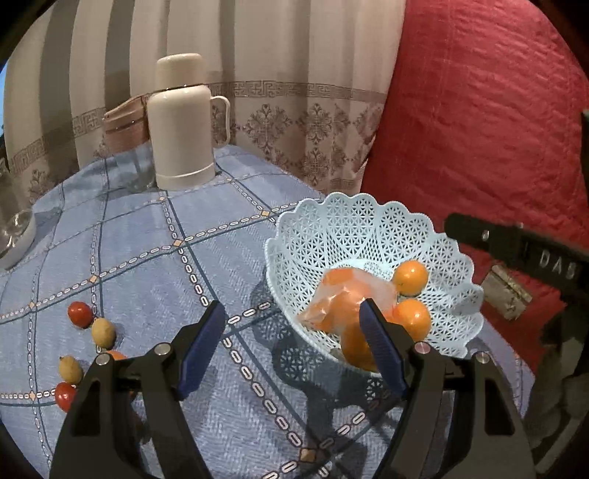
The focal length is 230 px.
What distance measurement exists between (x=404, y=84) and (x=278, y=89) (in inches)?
24.60

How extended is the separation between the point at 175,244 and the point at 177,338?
20.2 cm

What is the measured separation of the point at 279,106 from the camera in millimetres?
640

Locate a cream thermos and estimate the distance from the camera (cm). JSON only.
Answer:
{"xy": [180, 122], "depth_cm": 29.5}

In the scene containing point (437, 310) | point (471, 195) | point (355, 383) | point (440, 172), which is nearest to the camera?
point (355, 383)

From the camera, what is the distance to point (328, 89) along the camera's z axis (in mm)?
633

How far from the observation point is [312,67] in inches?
22.09

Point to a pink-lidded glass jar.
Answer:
(127, 147)

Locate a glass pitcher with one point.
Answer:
(11, 221)

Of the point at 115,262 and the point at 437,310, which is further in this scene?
the point at 115,262

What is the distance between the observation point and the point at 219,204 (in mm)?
322

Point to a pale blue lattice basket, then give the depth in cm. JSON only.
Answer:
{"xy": [353, 225], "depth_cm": 26.9}

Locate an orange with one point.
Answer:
(116, 356)

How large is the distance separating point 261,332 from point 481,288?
21.2 centimetres

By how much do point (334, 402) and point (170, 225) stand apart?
280 millimetres

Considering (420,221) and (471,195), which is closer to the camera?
(420,221)

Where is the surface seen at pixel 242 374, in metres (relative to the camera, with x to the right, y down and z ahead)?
(-0.038, 0.100, 0.150)

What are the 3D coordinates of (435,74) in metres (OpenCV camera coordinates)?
(0.615, -0.723, 0.616)

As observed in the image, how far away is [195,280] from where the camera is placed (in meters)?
0.215

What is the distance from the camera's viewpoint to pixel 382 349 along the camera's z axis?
0.268 ft

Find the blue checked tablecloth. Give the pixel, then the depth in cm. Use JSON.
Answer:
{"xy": [140, 236], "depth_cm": 25.5}

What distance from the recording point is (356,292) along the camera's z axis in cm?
15.6

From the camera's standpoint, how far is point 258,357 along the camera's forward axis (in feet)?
0.533
